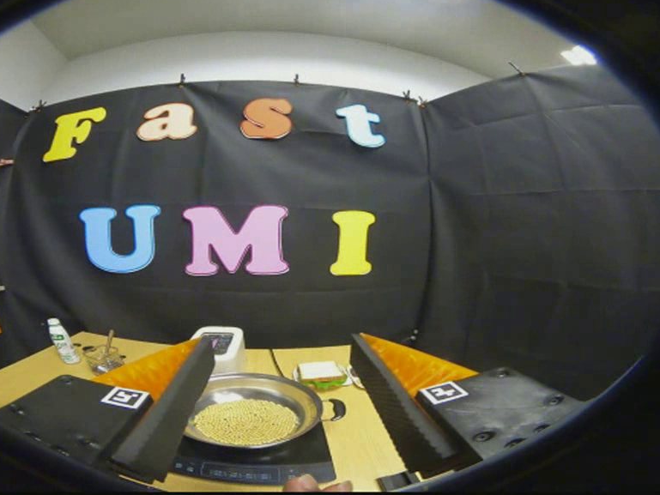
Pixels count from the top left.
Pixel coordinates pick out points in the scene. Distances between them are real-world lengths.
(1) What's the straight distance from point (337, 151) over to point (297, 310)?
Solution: 68.4 cm
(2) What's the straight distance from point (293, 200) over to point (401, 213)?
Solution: 43.2 cm
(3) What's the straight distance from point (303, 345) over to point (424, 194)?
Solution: 84.8 cm
